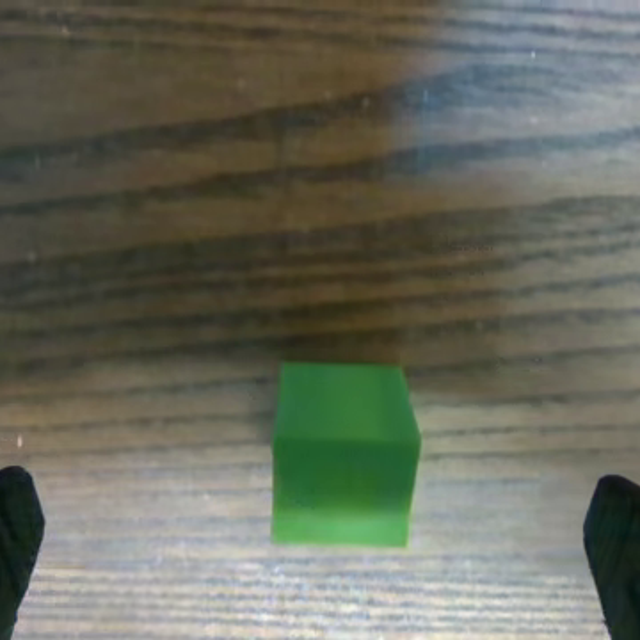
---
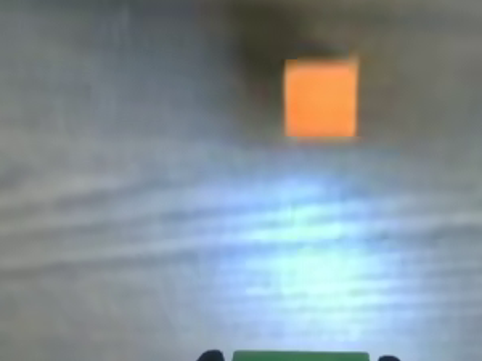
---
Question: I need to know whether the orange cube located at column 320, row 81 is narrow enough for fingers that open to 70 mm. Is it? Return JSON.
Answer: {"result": true}

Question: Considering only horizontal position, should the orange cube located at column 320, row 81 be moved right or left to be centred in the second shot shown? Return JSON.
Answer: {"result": "left"}

